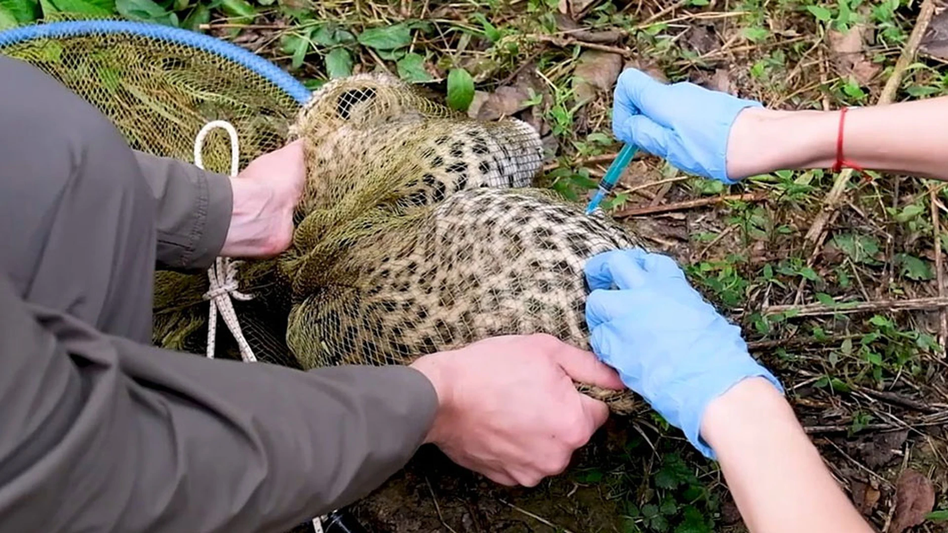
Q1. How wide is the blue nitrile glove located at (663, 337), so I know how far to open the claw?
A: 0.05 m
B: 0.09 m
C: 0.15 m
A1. B

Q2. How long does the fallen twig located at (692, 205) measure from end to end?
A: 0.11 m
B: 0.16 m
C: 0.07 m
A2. B

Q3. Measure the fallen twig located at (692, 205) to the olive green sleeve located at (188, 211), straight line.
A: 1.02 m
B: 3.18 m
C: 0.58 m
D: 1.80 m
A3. C

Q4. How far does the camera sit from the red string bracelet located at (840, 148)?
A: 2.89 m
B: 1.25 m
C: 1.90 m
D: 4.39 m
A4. B

